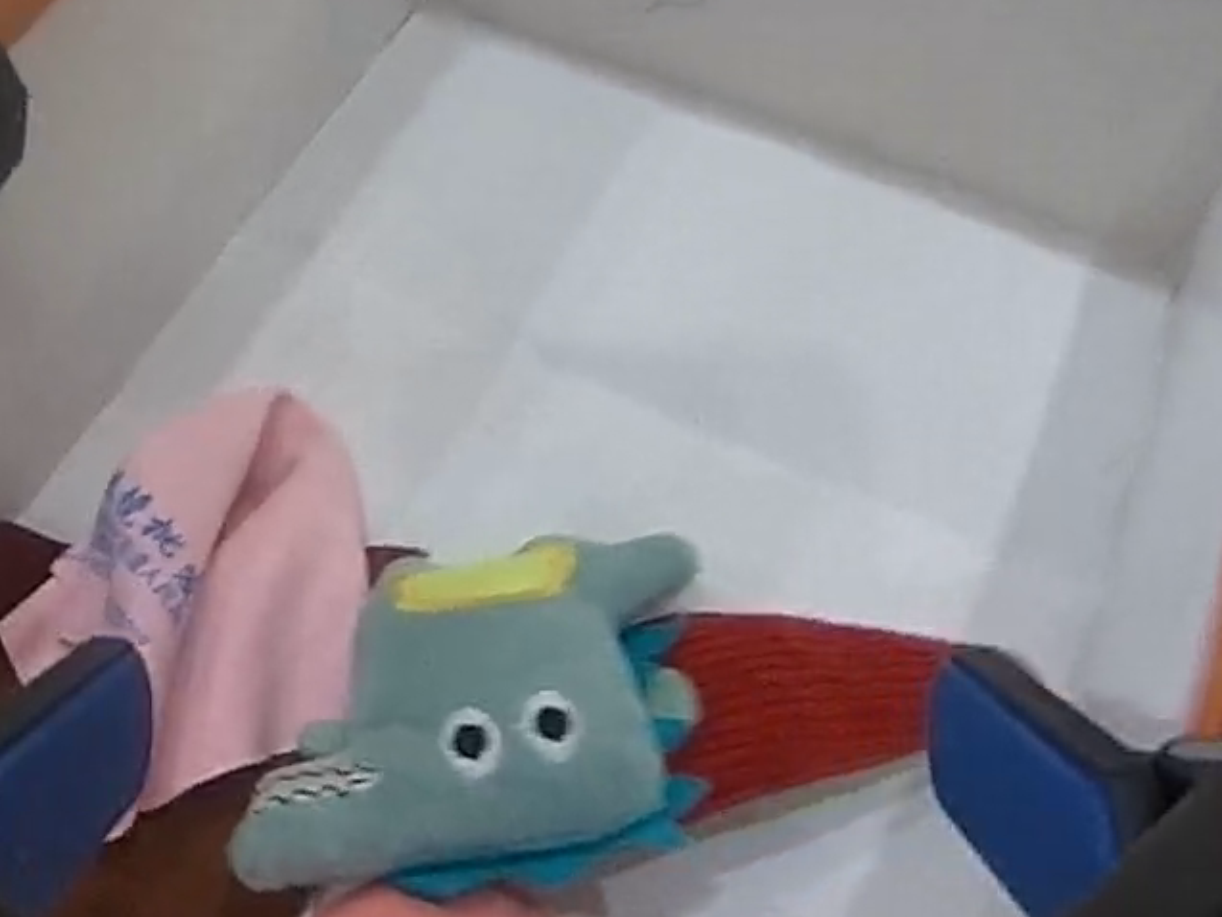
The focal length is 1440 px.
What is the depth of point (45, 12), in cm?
24.1
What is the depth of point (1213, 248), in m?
0.278
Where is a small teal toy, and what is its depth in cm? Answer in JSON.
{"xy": [520, 706], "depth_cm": 21.9}
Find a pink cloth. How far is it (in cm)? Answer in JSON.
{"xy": [221, 559], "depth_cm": 25.8}
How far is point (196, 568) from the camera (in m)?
0.251
